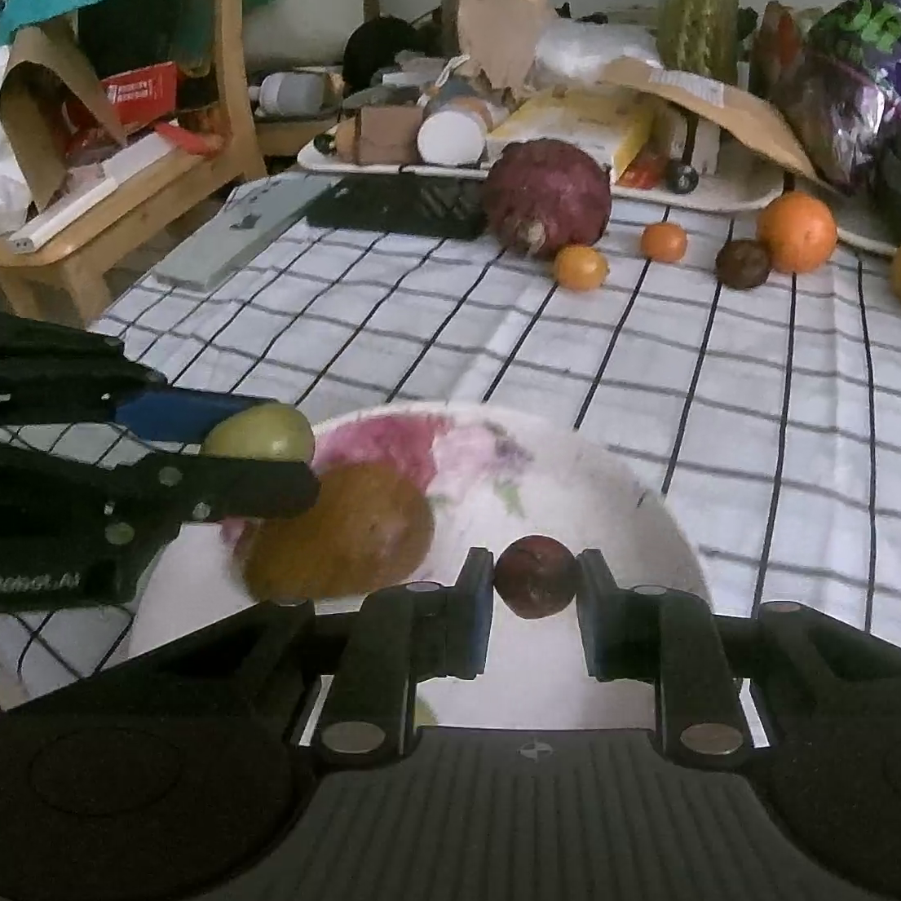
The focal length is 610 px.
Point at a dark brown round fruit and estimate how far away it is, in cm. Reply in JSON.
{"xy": [535, 575], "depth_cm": 13.6}
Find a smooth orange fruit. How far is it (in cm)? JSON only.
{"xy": [797, 229], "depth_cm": 32.9}
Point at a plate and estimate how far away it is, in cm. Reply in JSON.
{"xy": [503, 475], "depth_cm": 24.2}
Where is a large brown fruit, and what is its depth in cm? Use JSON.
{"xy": [368, 534], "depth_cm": 19.6}
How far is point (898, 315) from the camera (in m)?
0.33
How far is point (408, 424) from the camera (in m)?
0.25
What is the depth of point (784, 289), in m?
0.35
